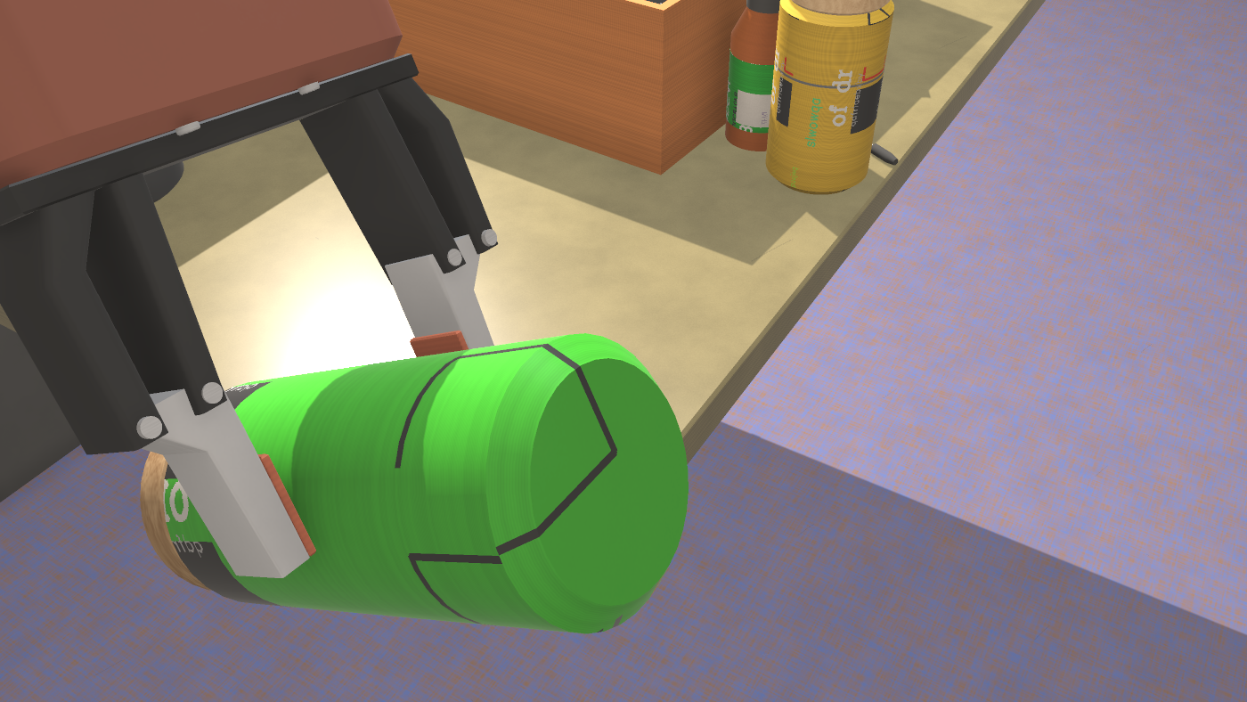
Measure pixel [114, 116] to pixel [160, 201], straight line. Measure in centimetres. Return JSON. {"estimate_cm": 56.6}
between pixel [698, 496] and the jar seen at [459, 487] which is further from camera
Return JSON. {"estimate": "pixel [698, 496]"}
What's the camera's distance to pixel [160, 201] in centimetres? Return JSON. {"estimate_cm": 72.7}
How far is the plug seen at [884, 154] from me, looking through this camera in centimetres? Return JSON. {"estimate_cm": 75.5}
checking depth order, pixel [114, 116] or pixel [648, 66] nearer the camera? Return JSON. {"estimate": "pixel [114, 116]"}
Is pixel [534, 104] at a shallower depth than pixel [335, 533]? Return JSON. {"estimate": false}
Depth to pixel [423, 163], please. Measure in centimetres. Return JSON. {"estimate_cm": 28.5}
